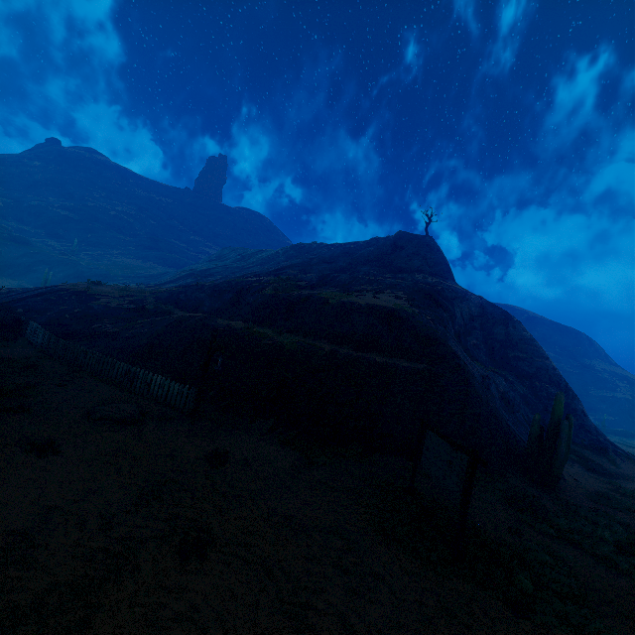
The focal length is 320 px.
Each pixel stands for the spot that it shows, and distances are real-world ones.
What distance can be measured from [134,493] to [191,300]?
24.8 metres

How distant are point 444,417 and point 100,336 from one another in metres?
20.1

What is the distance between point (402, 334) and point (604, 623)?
1274 centimetres

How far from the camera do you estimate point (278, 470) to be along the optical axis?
8.96 meters

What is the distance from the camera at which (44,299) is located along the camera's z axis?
24.8 meters

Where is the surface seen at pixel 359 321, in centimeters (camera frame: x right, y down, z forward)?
(240, 25, 1809)

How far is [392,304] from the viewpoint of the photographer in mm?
21094

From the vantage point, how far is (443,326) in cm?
2194

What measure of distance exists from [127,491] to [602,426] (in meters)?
80.1

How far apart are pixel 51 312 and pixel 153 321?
28.0 ft

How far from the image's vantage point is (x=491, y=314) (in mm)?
32094

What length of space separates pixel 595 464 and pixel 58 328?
37.1m

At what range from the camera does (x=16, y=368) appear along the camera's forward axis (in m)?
12.9

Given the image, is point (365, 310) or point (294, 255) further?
point (294, 255)

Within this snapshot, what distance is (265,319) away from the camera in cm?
2173

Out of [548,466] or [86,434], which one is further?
[548,466]

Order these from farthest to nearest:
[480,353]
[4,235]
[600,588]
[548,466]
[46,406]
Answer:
1. [4,235]
2. [480,353]
3. [548,466]
4. [46,406]
5. [600,588]

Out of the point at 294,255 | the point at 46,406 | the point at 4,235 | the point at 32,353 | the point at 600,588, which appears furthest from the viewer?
the point at 4,235

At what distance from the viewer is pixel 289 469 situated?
30.3 feet

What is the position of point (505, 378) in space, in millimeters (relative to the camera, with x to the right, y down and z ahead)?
(15249, 4949, 25750)

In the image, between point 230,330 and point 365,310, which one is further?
point 365,310

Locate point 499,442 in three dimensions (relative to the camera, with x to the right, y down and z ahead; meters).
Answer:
(8.60, 5.88, 15.00)

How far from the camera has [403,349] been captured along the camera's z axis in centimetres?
1695
